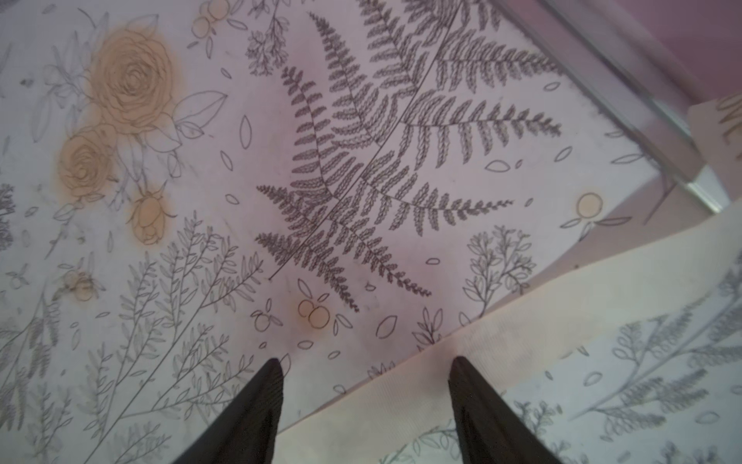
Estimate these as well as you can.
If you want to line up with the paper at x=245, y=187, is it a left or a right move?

left

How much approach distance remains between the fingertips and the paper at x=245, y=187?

1.6 inches

